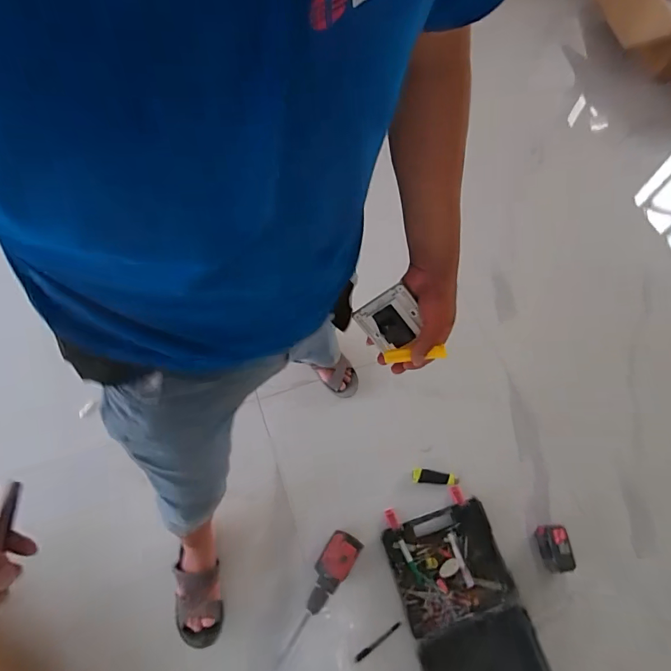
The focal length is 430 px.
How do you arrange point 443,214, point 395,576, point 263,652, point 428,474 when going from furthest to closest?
point 428,474 → point 395,576 → point 263,652 → point 443,214

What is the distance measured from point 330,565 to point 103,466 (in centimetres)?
76.8

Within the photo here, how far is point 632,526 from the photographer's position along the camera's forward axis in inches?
46.12

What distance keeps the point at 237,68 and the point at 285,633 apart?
3.861ft

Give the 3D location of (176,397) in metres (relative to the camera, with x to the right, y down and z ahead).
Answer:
(-0.184, 0.072, 0.505)

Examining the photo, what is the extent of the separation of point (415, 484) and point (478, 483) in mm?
185

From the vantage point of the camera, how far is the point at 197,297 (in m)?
0.308

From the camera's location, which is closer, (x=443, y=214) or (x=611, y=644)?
(x=443, y=214)

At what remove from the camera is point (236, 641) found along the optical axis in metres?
1.013

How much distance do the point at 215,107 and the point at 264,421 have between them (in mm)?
1132

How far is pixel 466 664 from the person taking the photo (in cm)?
102.5

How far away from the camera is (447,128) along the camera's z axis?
44.7 cm

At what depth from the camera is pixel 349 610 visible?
41.53 inches

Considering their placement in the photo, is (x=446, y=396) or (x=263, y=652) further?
(x=446, y=396)

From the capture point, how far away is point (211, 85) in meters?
0.185

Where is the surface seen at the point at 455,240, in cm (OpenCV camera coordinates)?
(14.4, -11.4, 50.3)

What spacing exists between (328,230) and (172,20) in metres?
0.201

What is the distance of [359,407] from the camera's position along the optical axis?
1.301 metres

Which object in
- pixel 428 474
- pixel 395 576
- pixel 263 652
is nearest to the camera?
pixel 263 652

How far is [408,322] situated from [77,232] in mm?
393

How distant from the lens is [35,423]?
1.156m

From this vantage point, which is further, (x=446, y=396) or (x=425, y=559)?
(x=446, y=396)

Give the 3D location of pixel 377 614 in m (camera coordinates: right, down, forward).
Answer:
(0.106, 0.698, 1.063)
